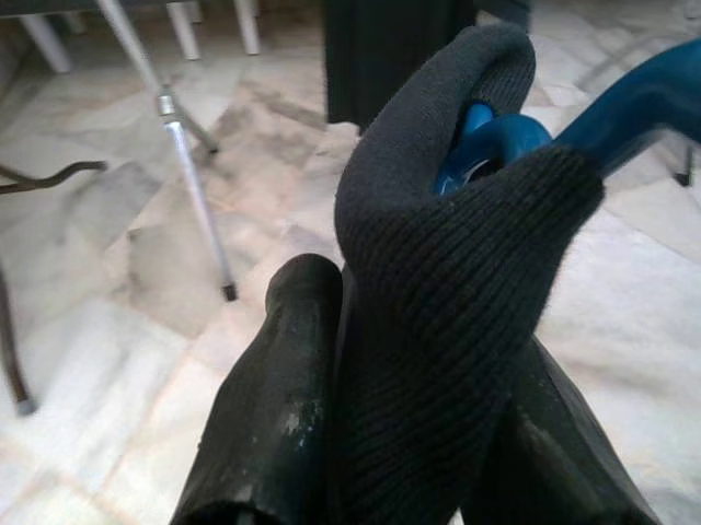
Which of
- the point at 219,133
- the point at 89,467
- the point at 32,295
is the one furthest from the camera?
the point at 219,133

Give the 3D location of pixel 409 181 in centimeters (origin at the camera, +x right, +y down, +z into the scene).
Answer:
(1.0, -1.4, 7.2)

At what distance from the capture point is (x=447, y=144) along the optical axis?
8.8cm

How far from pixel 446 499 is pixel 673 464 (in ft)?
2.80

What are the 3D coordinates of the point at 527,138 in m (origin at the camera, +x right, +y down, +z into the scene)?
(0.030, -0.021, 0.074)

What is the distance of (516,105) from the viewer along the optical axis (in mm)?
102

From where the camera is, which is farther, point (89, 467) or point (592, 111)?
point (89, 467)

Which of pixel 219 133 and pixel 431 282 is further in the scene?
pixel 219 133

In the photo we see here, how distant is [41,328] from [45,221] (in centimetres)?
27.0

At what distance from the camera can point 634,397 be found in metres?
0.75

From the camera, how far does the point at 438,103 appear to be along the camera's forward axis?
0.09m

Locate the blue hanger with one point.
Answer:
(516,138)

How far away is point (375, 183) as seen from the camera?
70 mm

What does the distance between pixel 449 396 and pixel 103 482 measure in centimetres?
80.7

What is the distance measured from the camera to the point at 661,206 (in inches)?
37.93

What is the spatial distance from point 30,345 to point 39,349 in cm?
2.3

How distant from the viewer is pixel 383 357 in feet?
0.20

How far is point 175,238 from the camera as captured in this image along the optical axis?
921mm
